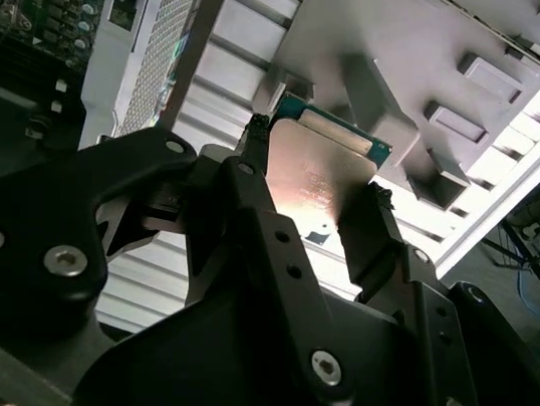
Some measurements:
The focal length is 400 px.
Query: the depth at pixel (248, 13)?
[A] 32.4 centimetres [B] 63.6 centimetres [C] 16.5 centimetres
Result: [A]
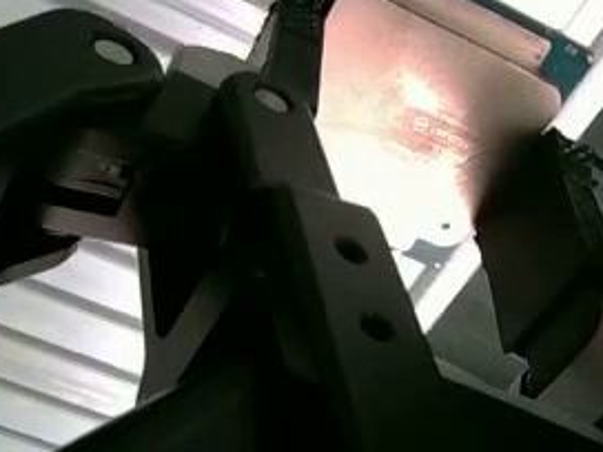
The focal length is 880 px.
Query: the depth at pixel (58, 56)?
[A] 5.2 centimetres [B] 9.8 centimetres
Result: [B]
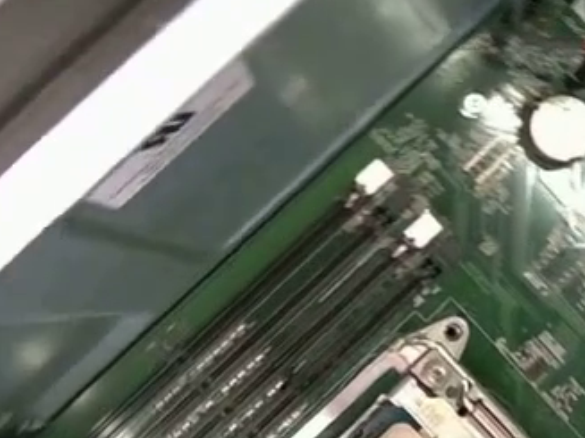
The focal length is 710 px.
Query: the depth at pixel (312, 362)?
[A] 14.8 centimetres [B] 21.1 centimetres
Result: [B]
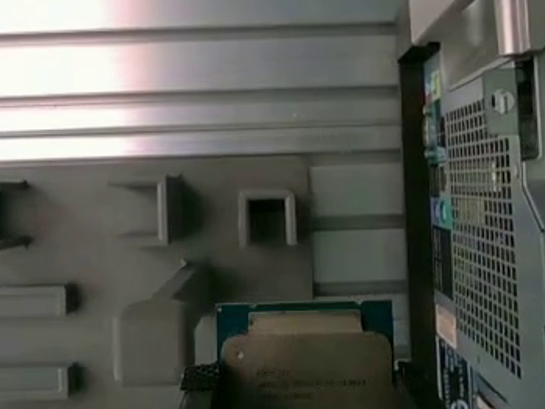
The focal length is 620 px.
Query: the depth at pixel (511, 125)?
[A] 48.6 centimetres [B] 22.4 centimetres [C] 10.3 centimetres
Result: [B]
